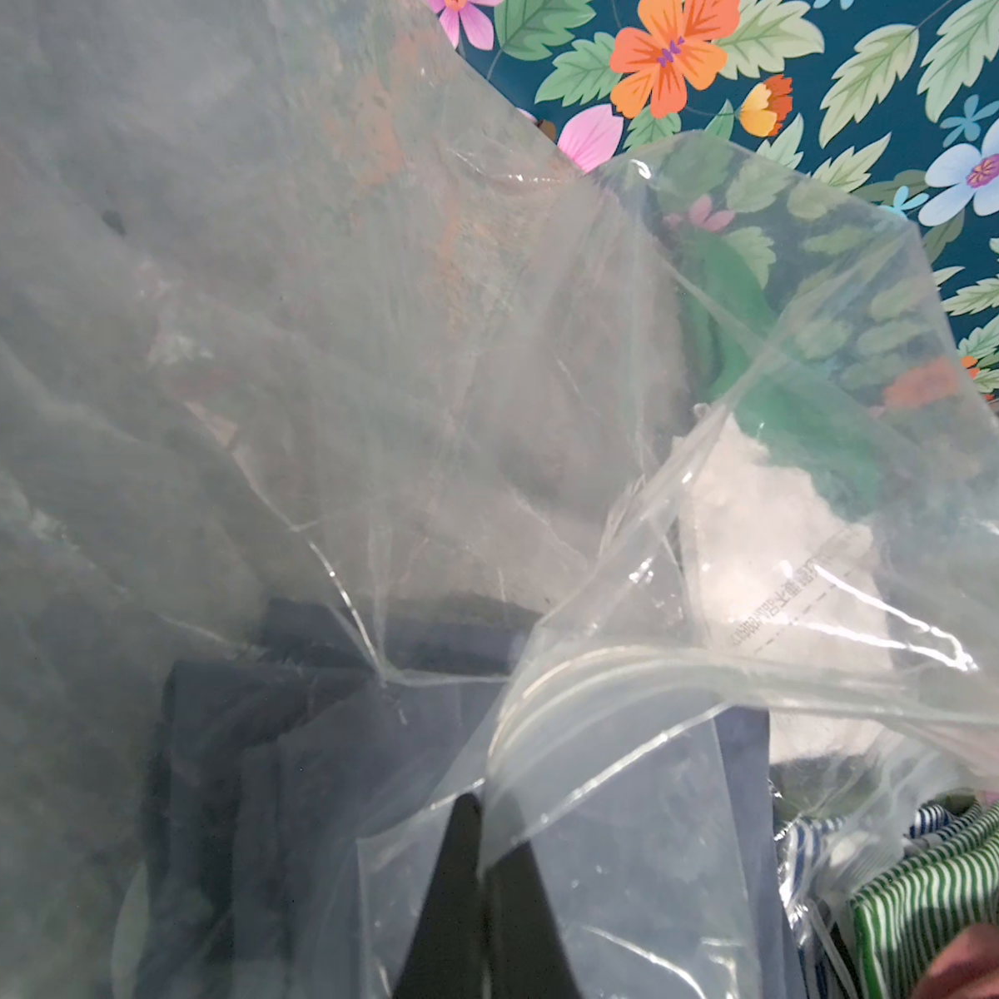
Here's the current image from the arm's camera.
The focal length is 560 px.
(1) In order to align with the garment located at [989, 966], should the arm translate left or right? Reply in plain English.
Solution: For the garment located at [989, 966], it's right.
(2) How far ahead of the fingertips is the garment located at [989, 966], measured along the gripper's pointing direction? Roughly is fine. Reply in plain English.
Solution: Roughly 6 cm.
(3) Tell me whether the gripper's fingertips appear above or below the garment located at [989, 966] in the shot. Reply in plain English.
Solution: The gripper's fingertips appear above the garment located at [989, 966] in the shot.
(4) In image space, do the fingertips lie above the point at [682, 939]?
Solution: Yes.
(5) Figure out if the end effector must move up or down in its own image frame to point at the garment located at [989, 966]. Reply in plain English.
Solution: Nudge it down.
